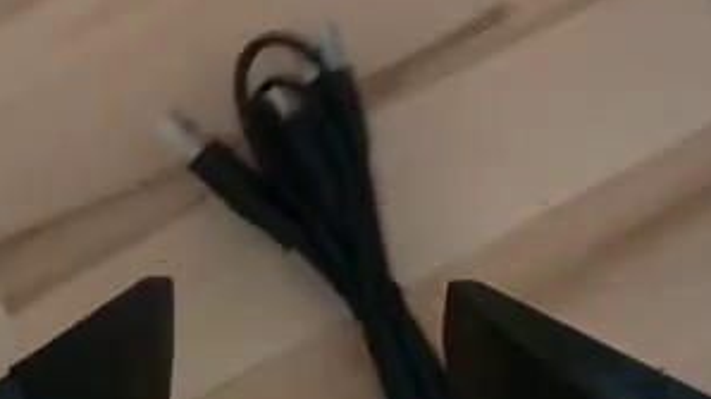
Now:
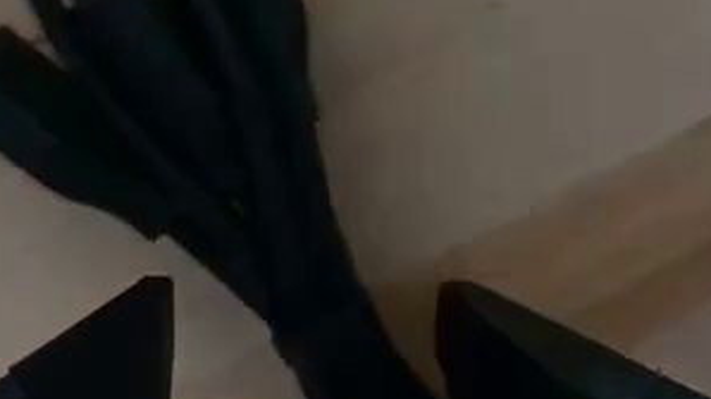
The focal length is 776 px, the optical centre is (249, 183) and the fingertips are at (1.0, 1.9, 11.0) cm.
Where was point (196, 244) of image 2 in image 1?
[313, 254]
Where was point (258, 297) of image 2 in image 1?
[350, 288]
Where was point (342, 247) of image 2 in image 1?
[384, 260]
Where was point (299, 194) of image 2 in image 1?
[371, 224]
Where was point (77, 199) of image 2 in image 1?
[254, 223]
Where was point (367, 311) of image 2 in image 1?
[401, 302]
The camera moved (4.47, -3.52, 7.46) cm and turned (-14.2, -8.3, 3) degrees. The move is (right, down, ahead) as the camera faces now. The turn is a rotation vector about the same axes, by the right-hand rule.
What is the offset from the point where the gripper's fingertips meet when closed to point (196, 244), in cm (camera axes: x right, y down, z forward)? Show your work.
Match in image 1: (313, 254)
Lens distortion: small
With the camera's turn undone = (313, 254) rotated by (14.2, 8.3, -3) degrees = (429, 53)
Disparity in x = 429 - 196 = 233 px
Pixels from centre = 429 - 249 = 180 px
Depth = (focal length * move right - pixels from centre * move ahead) / disparity = (776 * 4.47 - 180 * 7.46) / 233 = (3468.72 - 1342.8) / 233 = 2125.92 / 233 = 9.1 cm
Right of the camera = (x - centre x) * depth / focal length = (196 - 249) * 9.1 / 776 = -0.6 cm
Down from the camera = (y - centre y) * depth / focal length = (244 - 183) * 9.1 / 776 = 0.7 cm
From the fingertips = (right, down, depth) - fingertips = (-0.6, 0.7, 9.1) - (1.0, 1.9, 11.0) = (-1.6, -1.2, -1.9) cm
Between the fingers? maybe
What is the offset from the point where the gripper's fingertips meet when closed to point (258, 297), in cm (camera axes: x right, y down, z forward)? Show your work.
Match in image 1: (350, 288)
Lens distortion: small
With the camera's turn undone = (350, 288) rotated by (14.2, 8.3, -3) degrees = (468, 86)
Disparity in y = 86 - 297 = -211 px
Pixels from centre = 86 - 183 = -97 px
Depth = (focal length * move down - pixels from centre * move ahead) / disparity = (776 * (-3.52) - (-97) * 7.46) / (-211) = (-2731.52 - (-723.62)) / (-211) = -2007.9 / (-211) = 9.5 cm
Right of the camera = (x - centre x) * depth / focal length = (258 - 249) * 9.5 / 776 = 0.1 cm
Down from the camera = (y - centre y) * depth / focal length = (297 - 183) * 9.5 / 776 = 1.4 cm
From the fingertips = (right, down, depth) - fingertips = (0.1, 1.4, 9.5) - (1.0, 1.9, 11.0) = (-0.9, -0.5, -1.5) cm
Between the fingers? yes
